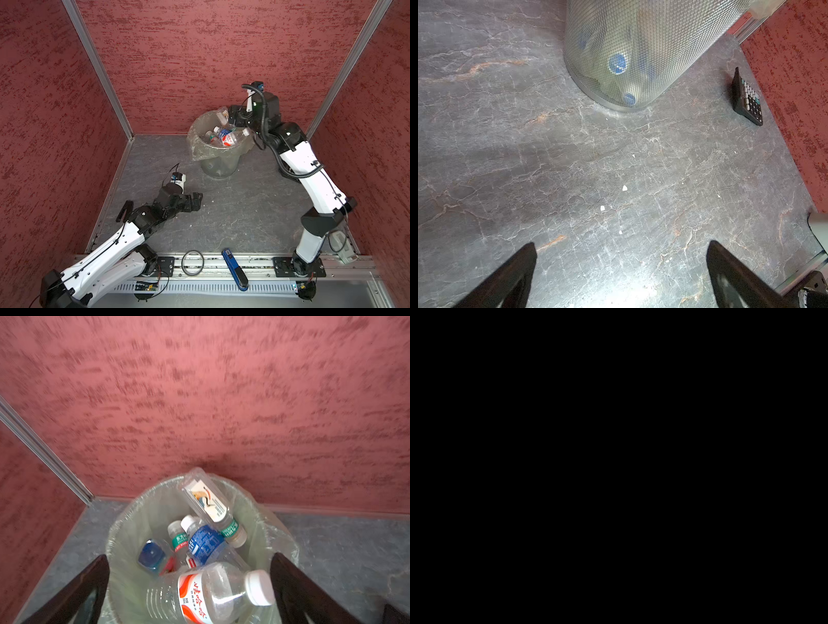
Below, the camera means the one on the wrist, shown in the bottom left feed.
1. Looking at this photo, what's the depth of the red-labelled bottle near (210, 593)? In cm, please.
22.9 centimetres
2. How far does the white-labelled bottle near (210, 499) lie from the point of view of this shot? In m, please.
0.310 metres
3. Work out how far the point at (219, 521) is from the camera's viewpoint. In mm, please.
318 millimetres
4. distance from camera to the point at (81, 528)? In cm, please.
64.2 centimetres
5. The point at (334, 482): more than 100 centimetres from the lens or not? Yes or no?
no
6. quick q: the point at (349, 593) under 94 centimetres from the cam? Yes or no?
yes
